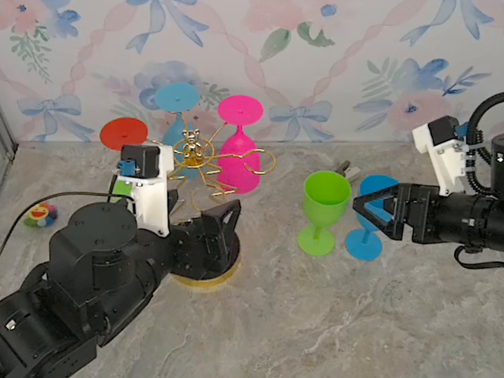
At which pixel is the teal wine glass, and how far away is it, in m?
(176, 99), 0.881 m
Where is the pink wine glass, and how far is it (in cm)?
(239, 156), 80.9 cm
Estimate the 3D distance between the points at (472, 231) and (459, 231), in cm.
1.4
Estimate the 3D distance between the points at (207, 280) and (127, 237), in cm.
59.4
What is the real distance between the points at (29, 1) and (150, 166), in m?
0.668
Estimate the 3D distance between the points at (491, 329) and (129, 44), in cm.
88.0
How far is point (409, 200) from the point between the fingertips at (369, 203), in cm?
9.7
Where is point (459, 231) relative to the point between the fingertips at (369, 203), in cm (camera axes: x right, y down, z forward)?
7.0, 3.0, -10.6
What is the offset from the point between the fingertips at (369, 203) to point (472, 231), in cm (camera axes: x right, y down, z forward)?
7.9, 2.9, -11.7
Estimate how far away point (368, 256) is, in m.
1.047
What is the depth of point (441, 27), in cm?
103.9
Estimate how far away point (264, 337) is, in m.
0.941
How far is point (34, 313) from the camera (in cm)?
44.6
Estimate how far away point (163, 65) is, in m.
1.104
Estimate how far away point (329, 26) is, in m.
1.039
